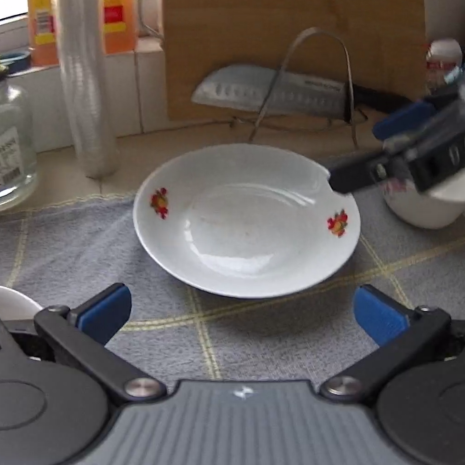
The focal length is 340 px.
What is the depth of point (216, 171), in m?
0.33
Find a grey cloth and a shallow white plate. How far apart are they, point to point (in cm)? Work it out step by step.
Grey cloth: at (64, 264), depth ≈ 24.6 cm
Shallow white plate: at (248, 223), depth ≈ 29.4 cm
Difference across the image ≈ 15.2 cm
Depth difference = 29.4 - 24.6 = 4.8 cm
Distance = √(difference across the image² + depth difference²) = √(15.2² + 4.8²) = 15.9 cm
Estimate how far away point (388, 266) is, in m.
0.27
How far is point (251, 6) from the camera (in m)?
0.31
